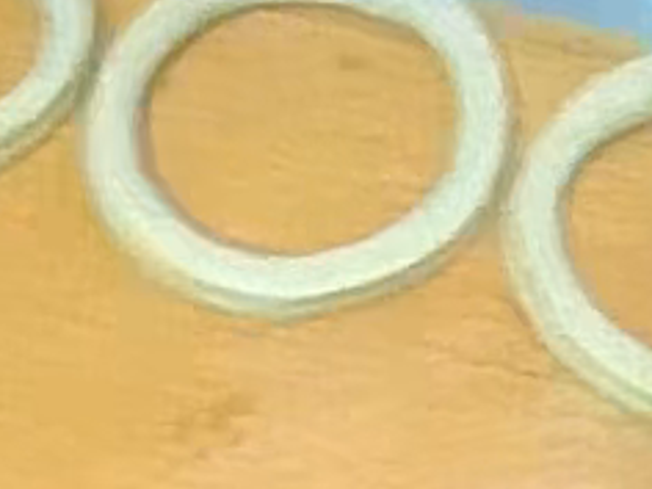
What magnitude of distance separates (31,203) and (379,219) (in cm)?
12.0

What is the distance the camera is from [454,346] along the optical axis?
513 millimetres

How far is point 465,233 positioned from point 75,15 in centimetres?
16.6

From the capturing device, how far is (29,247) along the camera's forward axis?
1.755ft

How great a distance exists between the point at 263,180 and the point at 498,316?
9.7 cm

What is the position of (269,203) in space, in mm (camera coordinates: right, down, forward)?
(-20, -14, 547)

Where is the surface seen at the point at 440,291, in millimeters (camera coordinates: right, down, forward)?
(38, 16, 524)

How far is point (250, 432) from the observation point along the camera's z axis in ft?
1.641

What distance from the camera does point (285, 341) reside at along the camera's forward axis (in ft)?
1.693

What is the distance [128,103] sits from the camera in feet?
1.846

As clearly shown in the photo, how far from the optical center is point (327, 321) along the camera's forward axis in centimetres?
51.9

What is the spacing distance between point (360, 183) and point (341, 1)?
0.077 metres

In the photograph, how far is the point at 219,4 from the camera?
575 mm

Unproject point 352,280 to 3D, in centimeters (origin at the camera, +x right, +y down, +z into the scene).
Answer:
(0.9, 1.2, 52.7)

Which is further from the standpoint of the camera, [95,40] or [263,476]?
[95,40]

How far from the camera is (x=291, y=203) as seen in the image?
54.6 centimetres

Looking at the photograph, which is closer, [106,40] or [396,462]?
[396,462]

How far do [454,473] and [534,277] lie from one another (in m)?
0.075

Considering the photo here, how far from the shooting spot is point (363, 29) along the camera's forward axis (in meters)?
0.580

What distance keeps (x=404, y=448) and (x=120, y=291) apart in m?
0.110

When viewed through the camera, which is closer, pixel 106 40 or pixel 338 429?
pixel 338 429
